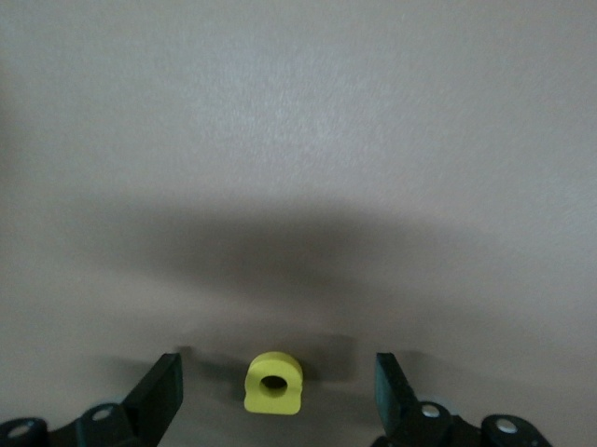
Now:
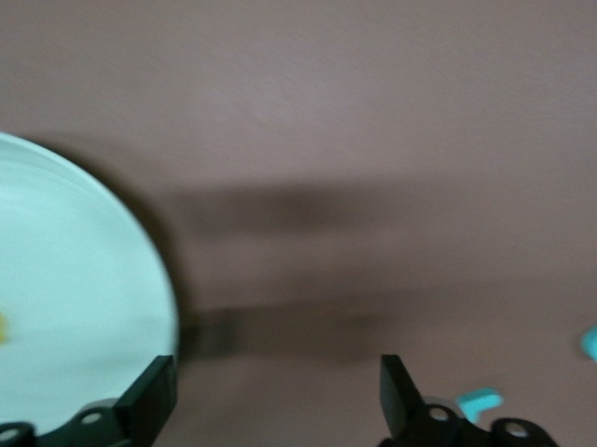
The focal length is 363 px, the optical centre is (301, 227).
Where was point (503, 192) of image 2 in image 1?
[416, 200]
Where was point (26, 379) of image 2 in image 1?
out of view
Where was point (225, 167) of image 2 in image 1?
[38, 18]
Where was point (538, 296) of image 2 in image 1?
[422, 363]
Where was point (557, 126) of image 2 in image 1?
[513, 137]
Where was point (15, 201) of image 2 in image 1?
out of view
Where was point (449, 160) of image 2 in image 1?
[355, 128]
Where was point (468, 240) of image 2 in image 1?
[350, 251]
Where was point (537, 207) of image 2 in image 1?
[456, 238]
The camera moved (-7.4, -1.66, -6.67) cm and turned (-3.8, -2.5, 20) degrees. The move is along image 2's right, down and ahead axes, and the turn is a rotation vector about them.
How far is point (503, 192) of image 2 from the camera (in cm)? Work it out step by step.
Match in image 1: (416, 200)
Lens distortion: small
Without the rotation = (416, 200) rotated by (3.8, 2.5, -20) degrees = (414, 134)
Shift in x = 414 − 503 = -89 px
Pixels from centre = 414 − 301 = 113 px
Depth = (focal length × move right − pixels from centre × move ahead) ÷ shift = (363 × (-7.4) − 113 × (-6.67)) ÷ (-89) = (-2686.2 − (-753.71)) ÷ (-89) = -1932.49 ÷ (-89) = 21.7 cm
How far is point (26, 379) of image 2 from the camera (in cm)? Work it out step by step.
Match in image 1: out of view, so can't triangulate
Depth ≈ 21.7 cm
